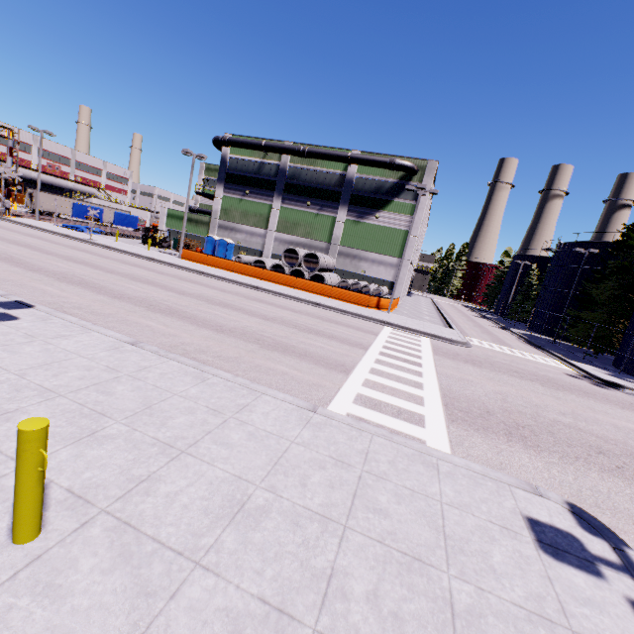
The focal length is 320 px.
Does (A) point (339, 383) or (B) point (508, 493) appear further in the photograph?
(A) point (339, 383)

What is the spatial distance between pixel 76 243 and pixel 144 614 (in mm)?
32444

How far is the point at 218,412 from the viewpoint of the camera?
19.3ft

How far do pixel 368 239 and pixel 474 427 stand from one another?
2860 centimetres

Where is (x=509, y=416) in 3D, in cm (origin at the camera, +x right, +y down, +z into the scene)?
(598, 309, 984)

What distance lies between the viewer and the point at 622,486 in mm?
7113

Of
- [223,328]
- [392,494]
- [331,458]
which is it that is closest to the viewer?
[392,494]

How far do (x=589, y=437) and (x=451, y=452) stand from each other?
19.9ft

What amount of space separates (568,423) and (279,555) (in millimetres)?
11184

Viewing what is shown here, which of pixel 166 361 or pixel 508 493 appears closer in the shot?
pixel 508 493

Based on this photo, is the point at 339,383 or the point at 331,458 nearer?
the point at 331,458

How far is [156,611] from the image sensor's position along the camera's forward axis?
2.68 meters

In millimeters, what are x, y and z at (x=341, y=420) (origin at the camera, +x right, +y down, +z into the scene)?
(504, 2149, 6582)

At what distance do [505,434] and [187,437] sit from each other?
798 cm

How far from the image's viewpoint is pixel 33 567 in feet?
9.17

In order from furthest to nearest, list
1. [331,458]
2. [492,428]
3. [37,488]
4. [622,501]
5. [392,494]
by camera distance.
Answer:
[492,428], [622,501], [331,458], [392,494], [37,488]

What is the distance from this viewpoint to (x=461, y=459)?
20.2 ft

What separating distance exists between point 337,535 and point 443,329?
22316 millimetres

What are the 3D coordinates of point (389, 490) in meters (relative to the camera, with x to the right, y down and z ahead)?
(1.11, 2.65, 4.83)

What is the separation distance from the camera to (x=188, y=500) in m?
3.84

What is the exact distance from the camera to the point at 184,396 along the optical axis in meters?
6.16

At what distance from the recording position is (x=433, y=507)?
15.4ft

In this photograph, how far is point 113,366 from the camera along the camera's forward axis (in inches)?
265
